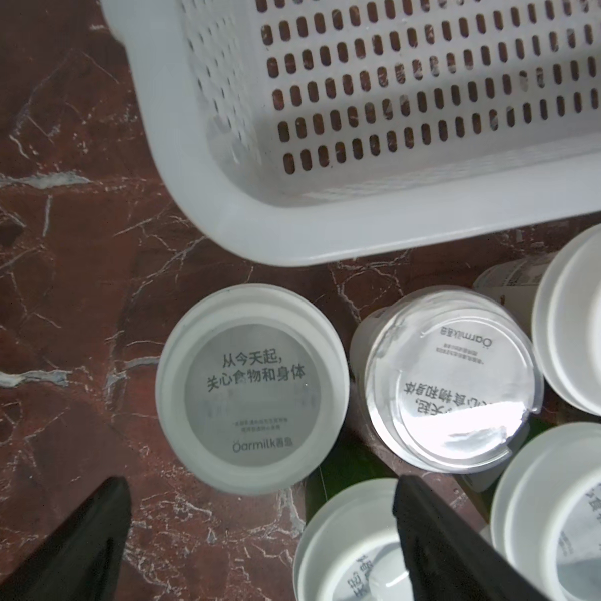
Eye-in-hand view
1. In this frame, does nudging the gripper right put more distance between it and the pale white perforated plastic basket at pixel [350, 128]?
No.
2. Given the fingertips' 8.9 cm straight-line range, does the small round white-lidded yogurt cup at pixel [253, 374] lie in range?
Yes.
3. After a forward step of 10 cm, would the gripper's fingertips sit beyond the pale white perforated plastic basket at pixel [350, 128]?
No.
